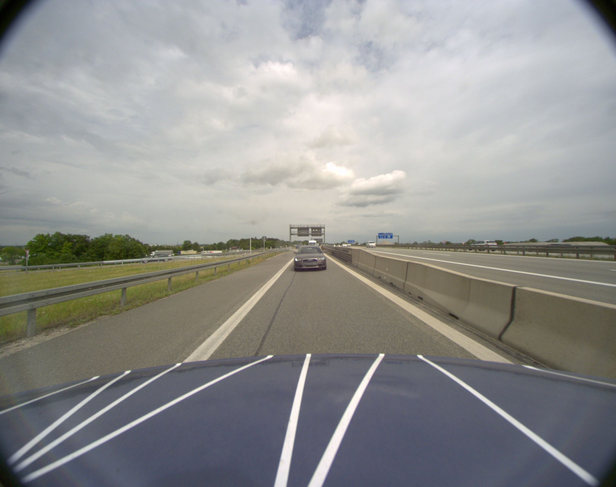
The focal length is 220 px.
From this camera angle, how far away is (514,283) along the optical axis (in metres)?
7.86

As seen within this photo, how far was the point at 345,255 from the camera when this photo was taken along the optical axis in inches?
725

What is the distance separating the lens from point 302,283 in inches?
359

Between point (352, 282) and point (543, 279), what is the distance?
7.40m

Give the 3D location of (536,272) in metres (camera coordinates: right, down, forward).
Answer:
(10.62, 1.24, 10.09)

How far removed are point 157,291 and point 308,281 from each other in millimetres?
5815

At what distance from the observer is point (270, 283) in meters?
9.44

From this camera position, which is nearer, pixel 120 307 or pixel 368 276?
pixel 120 307

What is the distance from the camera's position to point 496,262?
1488cm

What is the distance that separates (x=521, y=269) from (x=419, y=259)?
7.91 metres

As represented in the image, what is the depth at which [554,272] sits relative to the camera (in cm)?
997

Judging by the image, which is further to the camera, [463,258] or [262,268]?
[463,258]

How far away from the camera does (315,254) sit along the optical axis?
1394cm

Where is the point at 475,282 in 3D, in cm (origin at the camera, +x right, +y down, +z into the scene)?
(640, 139, 833)

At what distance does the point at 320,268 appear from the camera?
46.6ft

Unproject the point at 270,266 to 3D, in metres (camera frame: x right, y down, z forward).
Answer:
(-2.97, 1.62, 16.69)

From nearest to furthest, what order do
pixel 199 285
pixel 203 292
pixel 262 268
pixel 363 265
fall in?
pixel 203 292 < pixel 199 285 < pixel 363 265 < pixel 262 268

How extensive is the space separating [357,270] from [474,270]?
615 cm

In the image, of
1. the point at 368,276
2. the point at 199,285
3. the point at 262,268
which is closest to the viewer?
the point at 199,285

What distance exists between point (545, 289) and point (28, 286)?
23619mm

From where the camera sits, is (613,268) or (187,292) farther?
(613,268)

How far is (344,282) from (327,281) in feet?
2.49

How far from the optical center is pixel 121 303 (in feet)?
19.4
